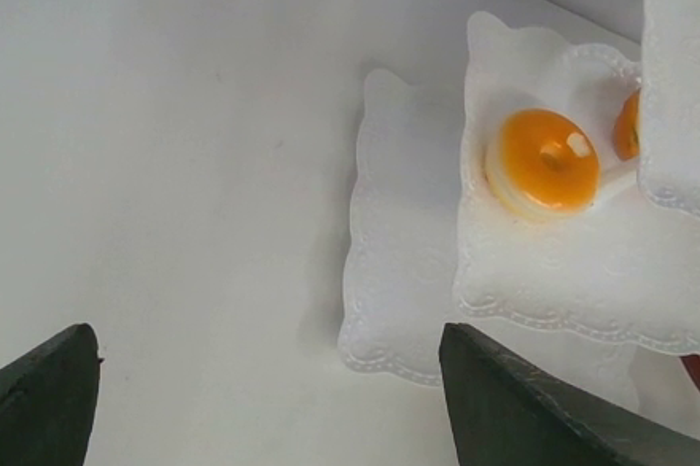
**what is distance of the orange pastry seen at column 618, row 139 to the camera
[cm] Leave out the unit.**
42.1

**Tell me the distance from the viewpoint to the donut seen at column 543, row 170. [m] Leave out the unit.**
0.386

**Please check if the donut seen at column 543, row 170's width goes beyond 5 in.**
No

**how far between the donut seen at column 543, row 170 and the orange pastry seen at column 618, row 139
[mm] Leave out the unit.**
73

